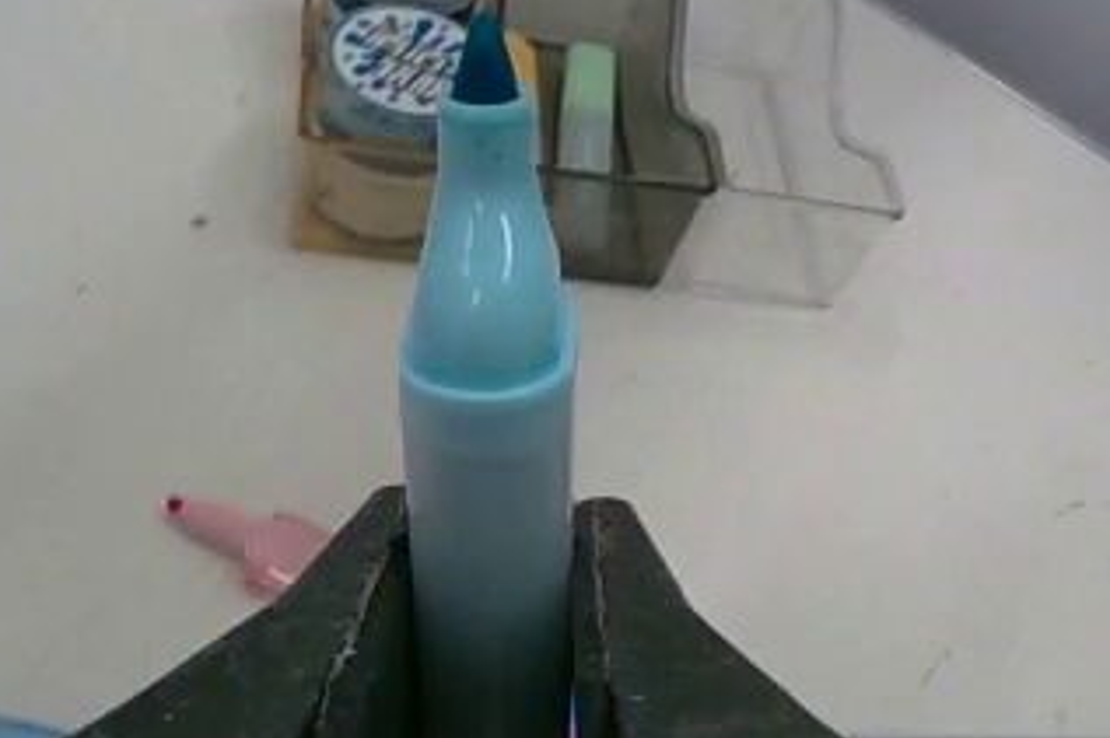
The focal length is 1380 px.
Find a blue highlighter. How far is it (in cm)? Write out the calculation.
Location: (491, 316)
Endpoints: (411, 519), (569, 519)
Apparent size = 569 - 411 = 158 px
True size ≈ 1.3 cm
Depth = focal length × true size / apparent size = 1380 × 1.3 / 158 = 11.4 cm
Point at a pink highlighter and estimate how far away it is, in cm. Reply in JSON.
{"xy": [274, 550], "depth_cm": 45.2}
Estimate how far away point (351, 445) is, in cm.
49.7
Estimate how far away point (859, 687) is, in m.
0.491
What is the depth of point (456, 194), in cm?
10.6
